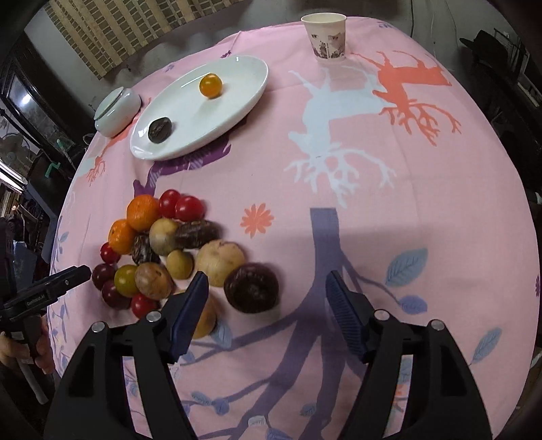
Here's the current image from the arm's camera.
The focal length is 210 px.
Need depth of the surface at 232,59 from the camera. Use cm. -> 29.9
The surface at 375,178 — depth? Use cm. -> 17.5
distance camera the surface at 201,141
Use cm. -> 22.2
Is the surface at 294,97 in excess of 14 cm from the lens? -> yes
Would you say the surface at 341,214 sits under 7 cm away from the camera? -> no
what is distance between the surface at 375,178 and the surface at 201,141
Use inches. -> 7.6
